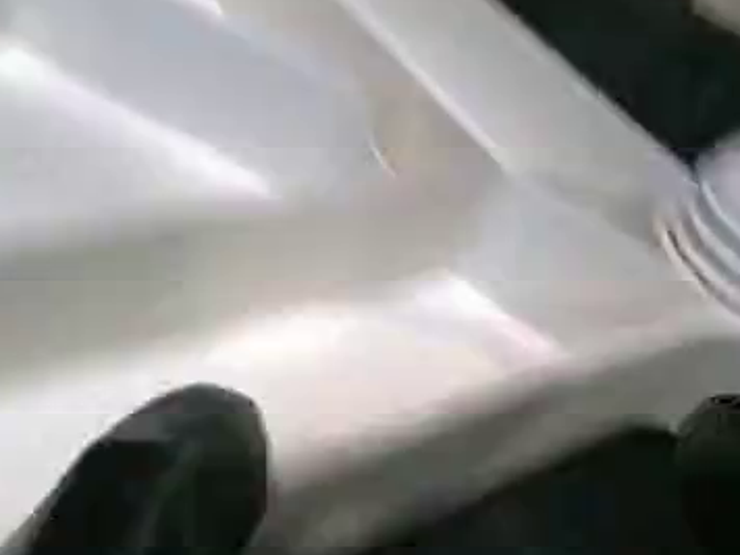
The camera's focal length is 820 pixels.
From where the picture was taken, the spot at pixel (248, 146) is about 9.9 in away.
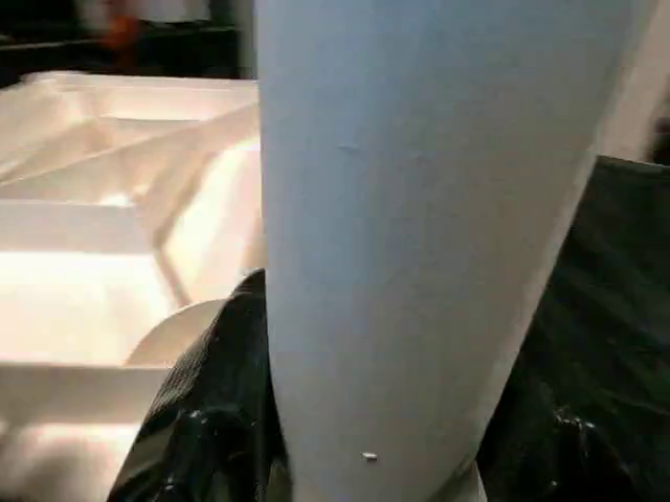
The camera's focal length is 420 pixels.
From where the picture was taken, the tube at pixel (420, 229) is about 2.1 in away.
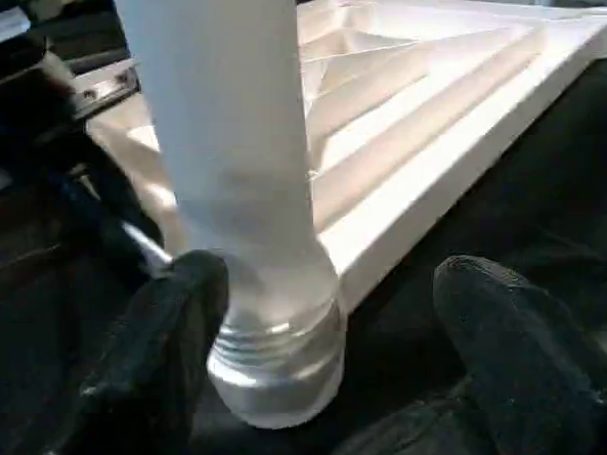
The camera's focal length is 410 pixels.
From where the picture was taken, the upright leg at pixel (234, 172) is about 4.3 in away.
